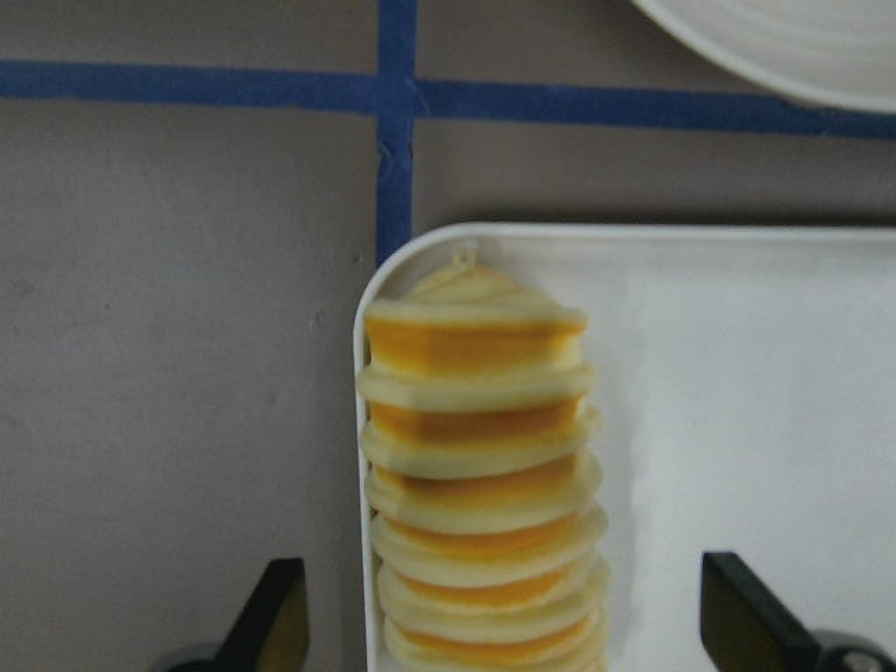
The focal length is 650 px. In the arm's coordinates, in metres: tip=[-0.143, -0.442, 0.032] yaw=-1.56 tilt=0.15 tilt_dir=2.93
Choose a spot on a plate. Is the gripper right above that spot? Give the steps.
Plate: at (738, 343)
Spot straight below the gripper: (498, 570)
Error right in the picture: about 0.070 m
Error up in the picture: about 0.046 m
Picture right, in the arm's axes = (cos(yaw), sin(yaw)) = (cos(-1.56), sin(-1.56)) = (0.011, -1.000)
Picture up, in the arm's axes = (-sin(yaw), cos(yaw)) = (1.000, 0.011)
Move = error right * picture right + error up * picture up = 0.070 * (0.011, -1.000) + 0.046 * (1.000, 0.011) = (0.047, -0.069) m
Target = tip + move = (-0.143, -0.442) + (0.047, -0.069) = (-0.096, -0.511) m
Length of the move = sqrt(0.047^2 + (-0.069)^2) = 0.083 m
Lined up (within 0.02 m)? 0.083 >= 0.02, so no
